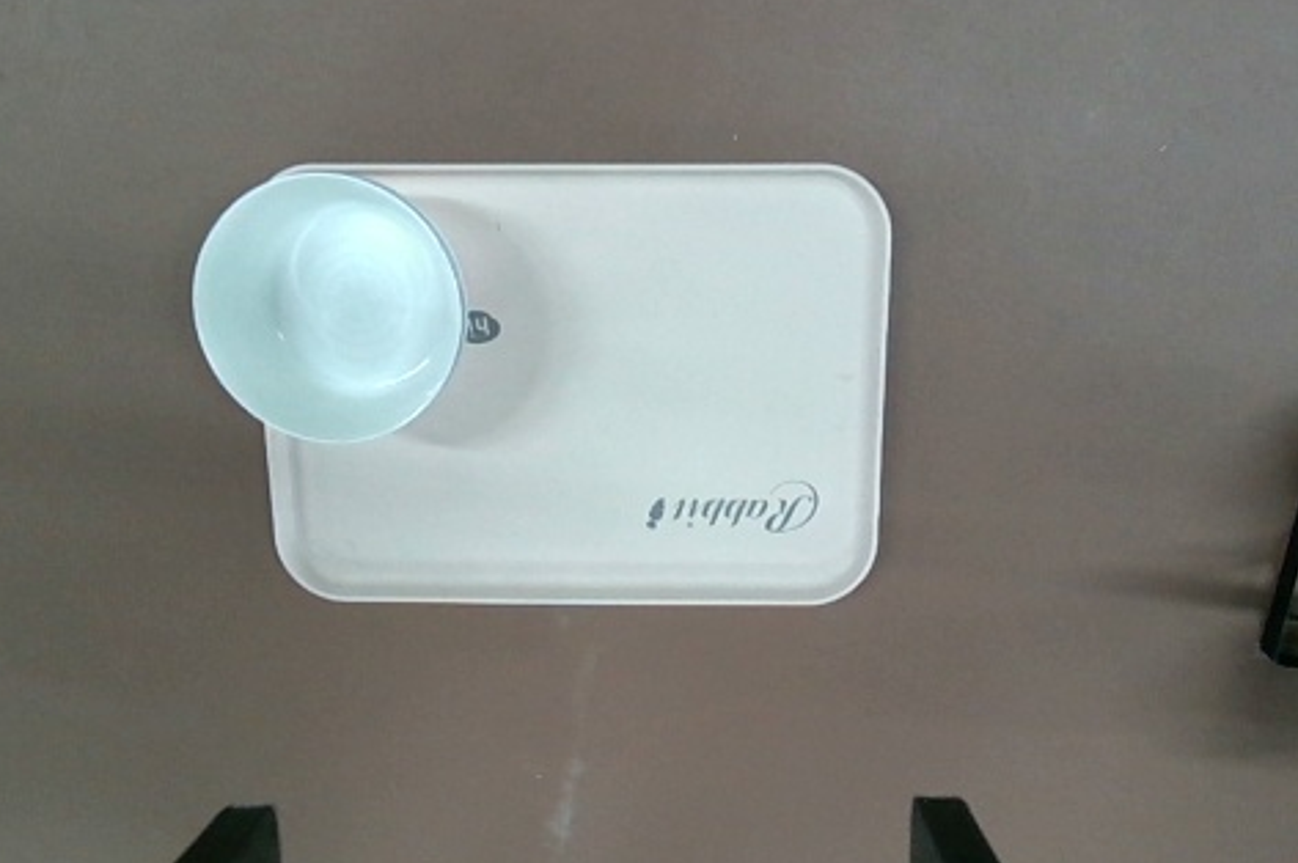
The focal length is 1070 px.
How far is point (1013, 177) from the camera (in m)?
0.500
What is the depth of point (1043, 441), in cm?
52.9
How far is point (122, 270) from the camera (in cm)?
51.7
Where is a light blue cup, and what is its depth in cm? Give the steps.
Pixel: (325, 281)
Opposite edges: (229, 207), (427, 405)
Size in pixels = √((427 - 229)² + (405 - 207)²) = 280 px
Actual size ≈ 11.9 cm
Depth = focal length · actual size / size in pixels = 1070 · 11.9 / 280 = 45.5 cm
